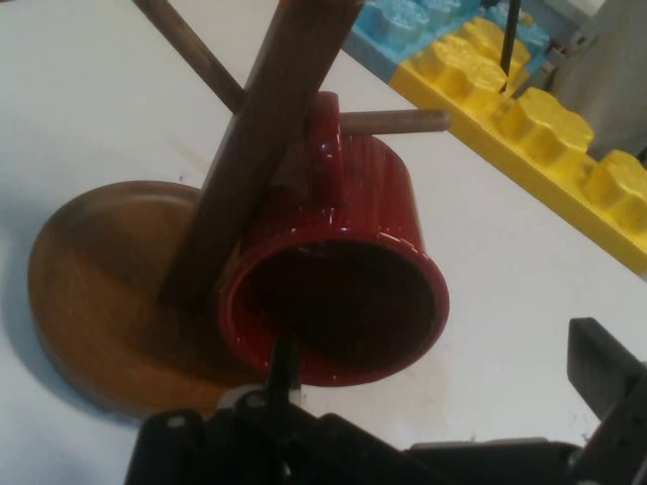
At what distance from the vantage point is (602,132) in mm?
1026

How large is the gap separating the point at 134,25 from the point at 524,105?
1.887 feet

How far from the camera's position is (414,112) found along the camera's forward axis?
0.239 m

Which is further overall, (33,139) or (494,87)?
(494,87)

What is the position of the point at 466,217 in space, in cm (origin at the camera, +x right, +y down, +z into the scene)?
(11.9, -2.0, 51.4)

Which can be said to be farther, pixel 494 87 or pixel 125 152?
pixel 494 87

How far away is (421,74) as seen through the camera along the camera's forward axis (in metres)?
0.887

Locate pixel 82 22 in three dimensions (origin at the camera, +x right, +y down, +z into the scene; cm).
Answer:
(-18.1, -16.4, 46.2)

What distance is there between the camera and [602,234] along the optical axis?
0.846 meters

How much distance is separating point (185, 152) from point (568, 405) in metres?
0.310

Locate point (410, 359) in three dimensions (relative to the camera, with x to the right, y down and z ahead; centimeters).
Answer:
(3.9, 5.4, 28.0)

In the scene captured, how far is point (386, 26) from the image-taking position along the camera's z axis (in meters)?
0.881

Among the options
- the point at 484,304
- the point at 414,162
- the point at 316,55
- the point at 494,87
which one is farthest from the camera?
the point at 494,87

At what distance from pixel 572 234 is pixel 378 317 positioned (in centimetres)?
33.5

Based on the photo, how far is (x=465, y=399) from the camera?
14.87 inches

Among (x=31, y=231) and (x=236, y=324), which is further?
(x=31, y=231)

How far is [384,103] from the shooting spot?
1.918 ft

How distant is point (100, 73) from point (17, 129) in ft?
0.291

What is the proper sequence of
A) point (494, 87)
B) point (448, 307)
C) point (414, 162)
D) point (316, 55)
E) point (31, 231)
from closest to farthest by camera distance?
point (316, 55) → point (448, 307) → point (31, 231) → point (414, 162) → point (494, 87)

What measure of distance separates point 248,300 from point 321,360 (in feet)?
0.151

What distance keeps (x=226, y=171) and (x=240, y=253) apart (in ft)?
0.122

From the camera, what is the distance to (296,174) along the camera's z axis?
25.8cm

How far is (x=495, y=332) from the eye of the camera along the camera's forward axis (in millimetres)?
432
